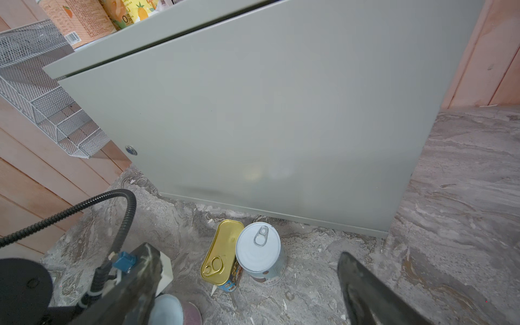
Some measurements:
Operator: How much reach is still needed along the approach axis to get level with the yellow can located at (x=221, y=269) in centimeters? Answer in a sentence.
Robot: Only counting the approach direction, the yellow can located at (x=221, y=269) is forward of the fingertip plane by 12.7 cm.
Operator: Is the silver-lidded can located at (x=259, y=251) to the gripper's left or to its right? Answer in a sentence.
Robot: Relative to the end effector, the silver-lidded can located at (x=259, y=251) falls on the right.
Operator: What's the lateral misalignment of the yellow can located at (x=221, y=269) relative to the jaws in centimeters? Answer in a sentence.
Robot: The left-right offset of the yellow can located at (x=221, y=269) with respect to the end effector is 4.0 cm left.
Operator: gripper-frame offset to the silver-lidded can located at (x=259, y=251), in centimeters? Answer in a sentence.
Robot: In the end effector's own frame, reaching the silver-lidded can located at (x=259, y=251) takes a move of 2.1 cm right, 16.2 cm down and 13.2 cm forward.
